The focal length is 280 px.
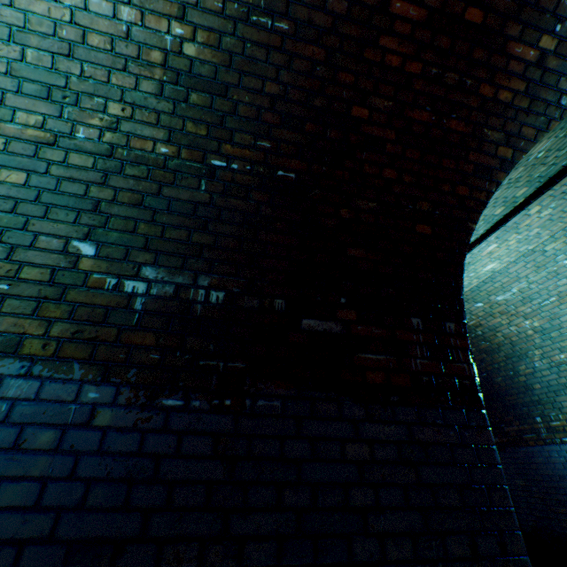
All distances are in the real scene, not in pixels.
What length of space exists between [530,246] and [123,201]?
17.1 ft

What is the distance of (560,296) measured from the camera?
4.64 m

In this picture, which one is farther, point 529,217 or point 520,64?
point 529,217

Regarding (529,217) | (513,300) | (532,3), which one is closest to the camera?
(532,3)

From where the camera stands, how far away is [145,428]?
1267mm

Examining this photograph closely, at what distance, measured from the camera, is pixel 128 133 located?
5.88ft

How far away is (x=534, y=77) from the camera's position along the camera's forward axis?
2.15 m

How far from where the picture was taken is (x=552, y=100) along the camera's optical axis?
2.23 metres

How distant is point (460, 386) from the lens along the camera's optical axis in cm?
174

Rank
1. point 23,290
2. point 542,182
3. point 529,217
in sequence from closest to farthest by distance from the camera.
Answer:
point 23,290
point 542,182
point 529,217

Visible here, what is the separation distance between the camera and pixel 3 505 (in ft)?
3.44

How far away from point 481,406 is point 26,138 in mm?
3146

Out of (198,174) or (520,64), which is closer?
(198,174)

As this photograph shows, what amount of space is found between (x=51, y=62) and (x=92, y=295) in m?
1.46

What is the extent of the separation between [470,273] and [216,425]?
16.2 feet

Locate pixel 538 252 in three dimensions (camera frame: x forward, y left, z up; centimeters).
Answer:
(435, -391, 48)

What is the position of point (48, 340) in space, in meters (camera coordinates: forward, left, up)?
(1.34, 1.11, -0.27)

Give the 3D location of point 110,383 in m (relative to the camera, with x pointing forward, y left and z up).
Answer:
(1.32, 0.81, -0.46)

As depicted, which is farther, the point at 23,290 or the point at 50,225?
the point at 50,225

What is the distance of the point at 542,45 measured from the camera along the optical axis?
2064 mm

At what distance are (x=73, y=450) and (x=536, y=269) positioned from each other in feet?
19.9

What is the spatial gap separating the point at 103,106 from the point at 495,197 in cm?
394

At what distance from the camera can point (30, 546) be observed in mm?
1016
